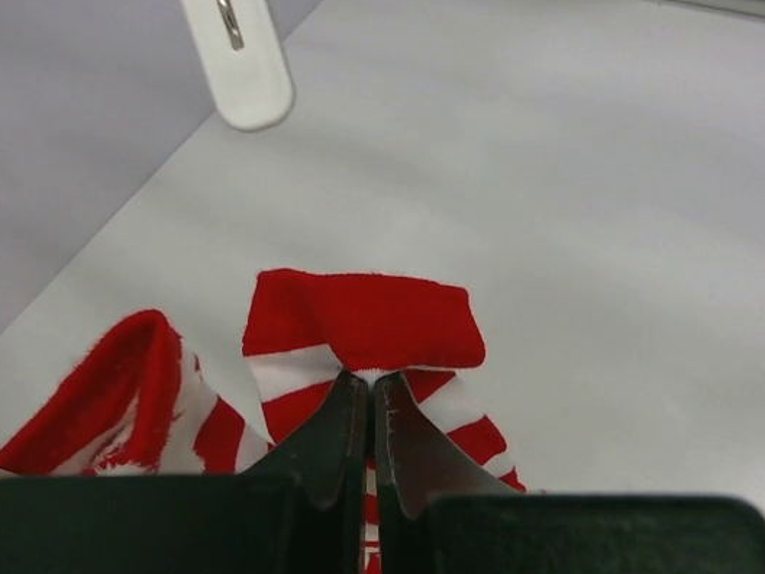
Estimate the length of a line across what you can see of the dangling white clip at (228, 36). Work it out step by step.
True span ≈ 1.3 cm
Endpoints: (197, 47), (273, 22)
Span in the image = sqrt((273 - 197)^2 + (47 - 22)^2) = 80 px
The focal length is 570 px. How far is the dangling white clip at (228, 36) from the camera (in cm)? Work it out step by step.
Distance = focal length * true span / span in the image = 570 * 1.3 / 80 = 9.3 cm
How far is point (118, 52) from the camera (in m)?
0.544
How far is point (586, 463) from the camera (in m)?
0.370
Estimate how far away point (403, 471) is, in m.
0.079
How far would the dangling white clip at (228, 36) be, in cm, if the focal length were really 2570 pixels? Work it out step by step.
Distance = focal length * true span / span in the image = 2570 * 1.3 / 80 = 41.8 cm
